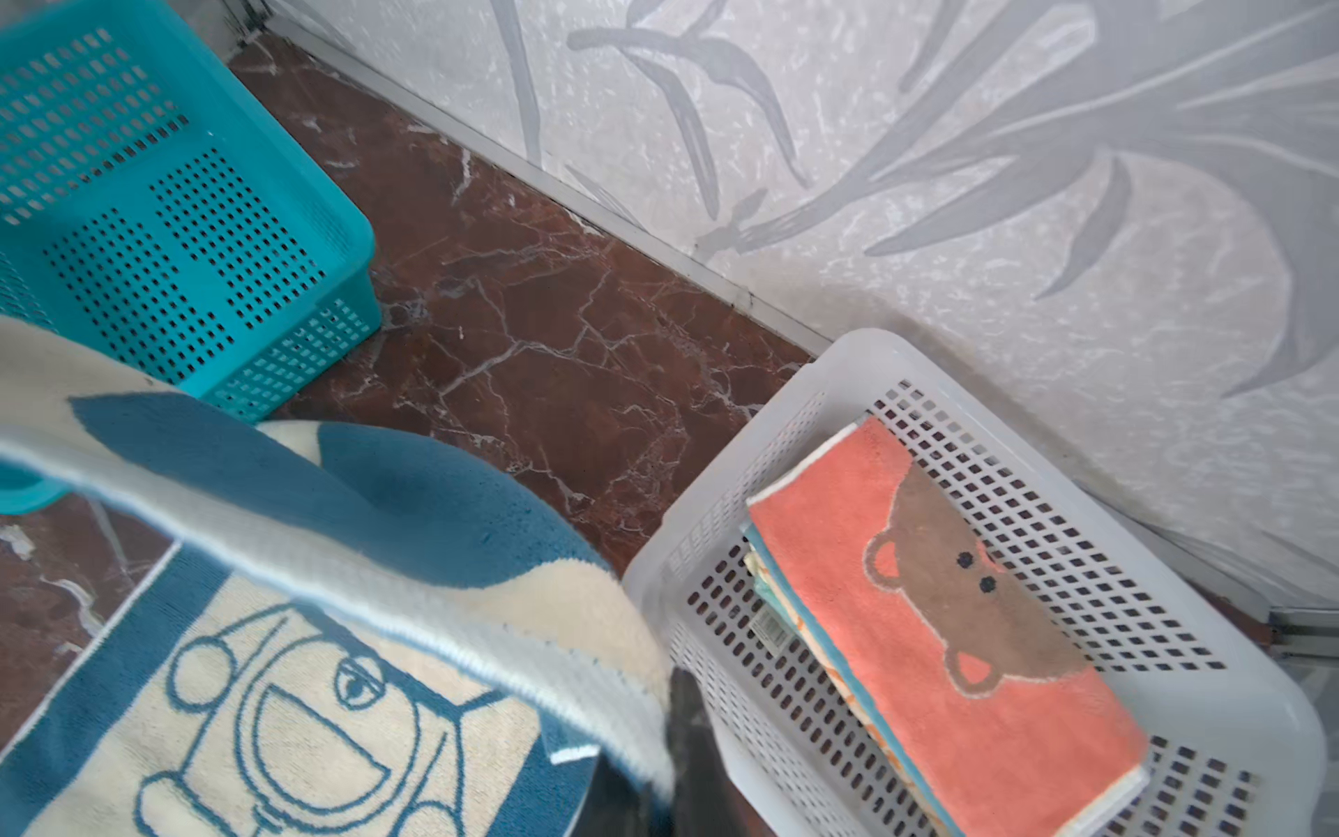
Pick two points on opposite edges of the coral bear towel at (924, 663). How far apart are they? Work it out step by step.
Real span ≈ 13.8 cm
Edges: (860, 713), (1021, 588)
Apparent span = √((1021 - 860)² + (713 - 588)²) = 204 px
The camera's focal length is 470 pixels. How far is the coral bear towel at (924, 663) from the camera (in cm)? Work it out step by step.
Depth = focal length · real span / apparent span = 470 · 13.8 / 204 = 31.8 cm
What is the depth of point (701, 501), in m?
0.291
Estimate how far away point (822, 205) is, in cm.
36.0
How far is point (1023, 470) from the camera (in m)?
0.308
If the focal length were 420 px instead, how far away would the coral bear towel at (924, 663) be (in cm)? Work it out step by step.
Depth = focal length · real span / apparent span = 420 · 13.8 / 204 = 28.4 cm
